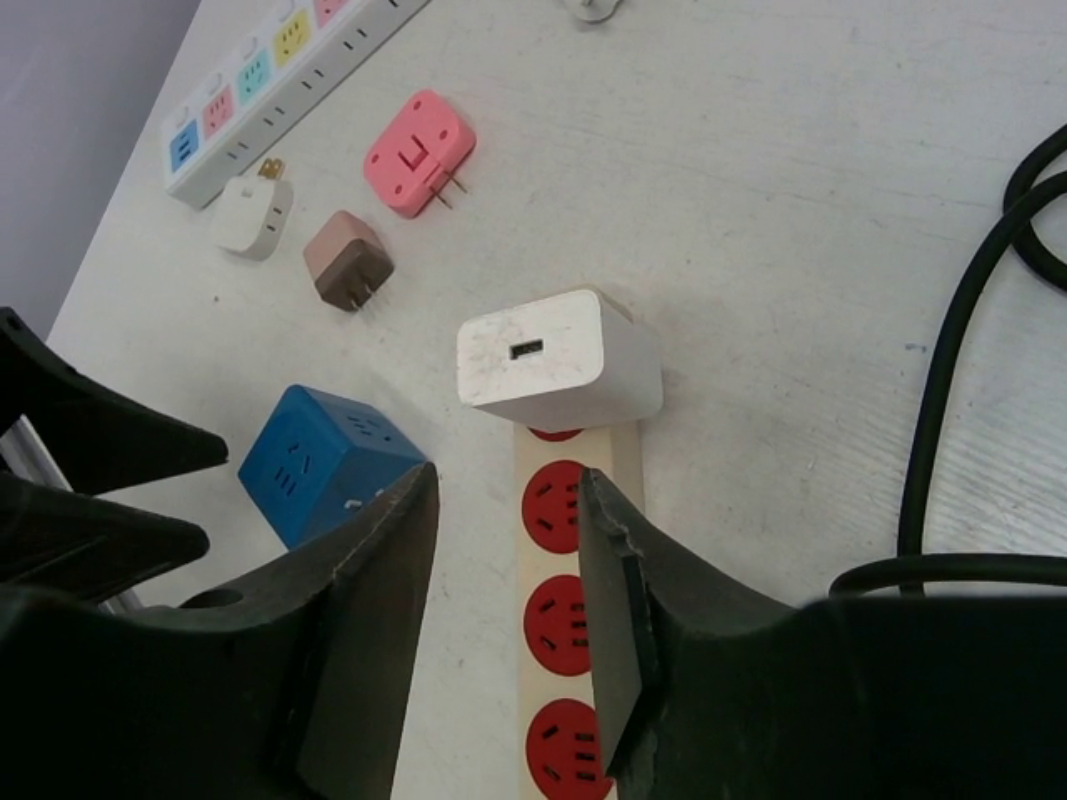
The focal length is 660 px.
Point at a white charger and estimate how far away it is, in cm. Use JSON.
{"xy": [561, 362], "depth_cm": 20.4}
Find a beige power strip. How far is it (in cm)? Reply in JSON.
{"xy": [606, 449], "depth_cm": 25.5}
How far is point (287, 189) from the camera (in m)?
0.456
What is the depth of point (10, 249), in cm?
62.8
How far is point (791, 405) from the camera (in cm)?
25.0
